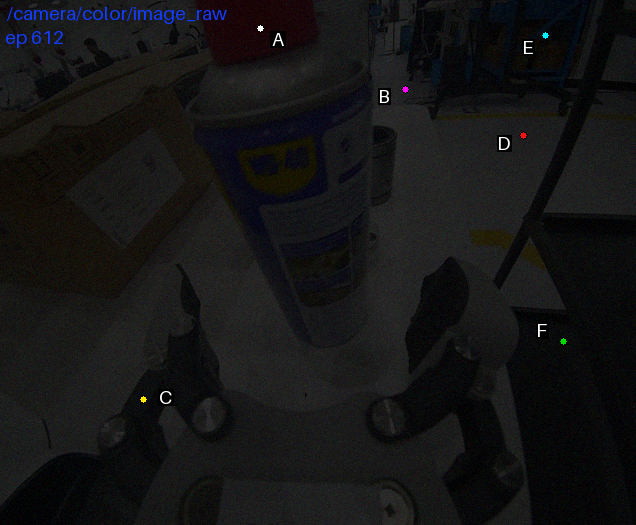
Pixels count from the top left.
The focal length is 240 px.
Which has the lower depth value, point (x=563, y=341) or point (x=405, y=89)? point (x=563, y=341)
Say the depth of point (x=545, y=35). 1818mm
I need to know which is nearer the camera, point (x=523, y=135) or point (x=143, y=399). point (x=143, y=399)
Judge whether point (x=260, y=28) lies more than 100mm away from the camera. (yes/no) no
